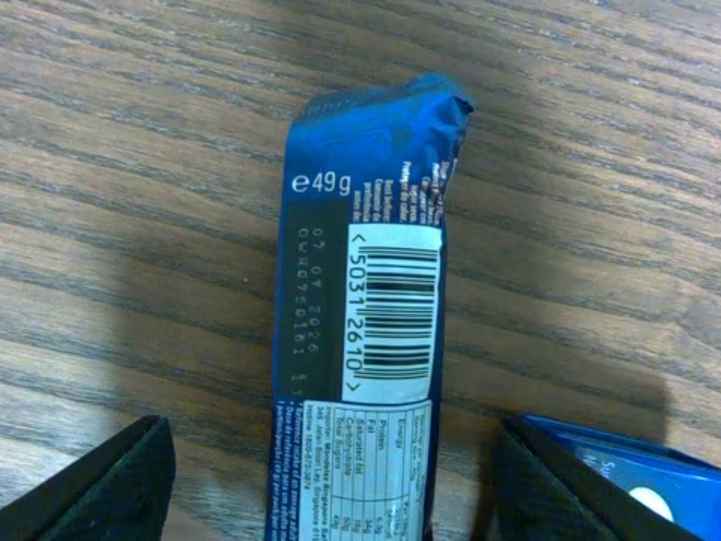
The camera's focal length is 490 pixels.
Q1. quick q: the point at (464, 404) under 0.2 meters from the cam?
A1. yes

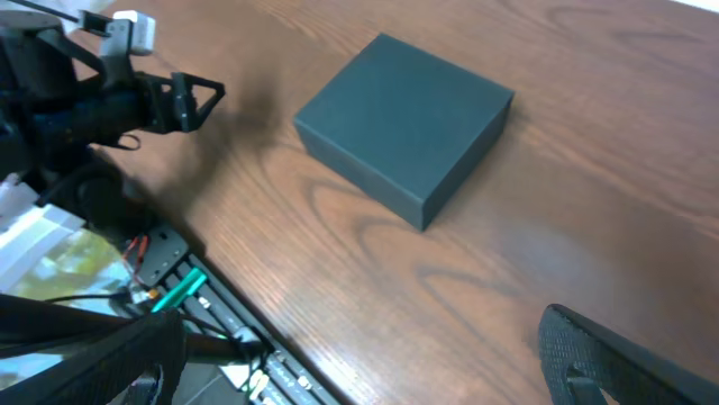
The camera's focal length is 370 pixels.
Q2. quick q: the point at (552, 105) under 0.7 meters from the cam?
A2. yes

